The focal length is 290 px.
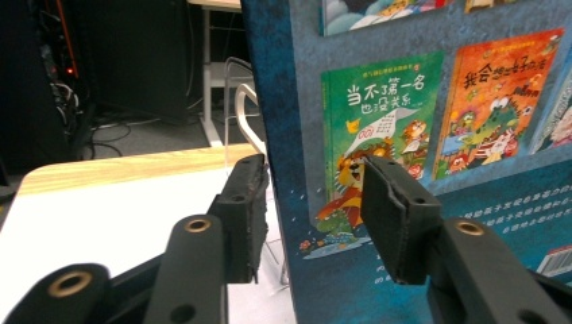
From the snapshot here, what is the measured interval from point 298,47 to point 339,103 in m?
0.020

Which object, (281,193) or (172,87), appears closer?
(281,193)

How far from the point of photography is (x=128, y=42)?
1446 mm

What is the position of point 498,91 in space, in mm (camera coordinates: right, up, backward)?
(96, 32, -131)

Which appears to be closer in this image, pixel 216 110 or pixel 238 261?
pixel 238 261

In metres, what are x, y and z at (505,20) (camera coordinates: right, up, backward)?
(0.089, 0.057, -0.118)

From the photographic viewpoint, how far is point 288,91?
0.080m

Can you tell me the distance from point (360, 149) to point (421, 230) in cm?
3.4

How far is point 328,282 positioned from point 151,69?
5.236 feet

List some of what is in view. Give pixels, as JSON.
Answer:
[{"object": "book", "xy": [406, 101]}]

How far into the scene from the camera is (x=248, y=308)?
0.263 m

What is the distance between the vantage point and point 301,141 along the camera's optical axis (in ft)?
0.286

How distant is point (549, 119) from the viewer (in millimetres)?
147

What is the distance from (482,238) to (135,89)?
171.8 cm

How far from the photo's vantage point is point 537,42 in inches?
4.96

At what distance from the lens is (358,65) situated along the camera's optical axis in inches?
3.31

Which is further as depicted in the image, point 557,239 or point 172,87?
point 172,87

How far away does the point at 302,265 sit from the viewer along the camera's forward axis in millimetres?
107
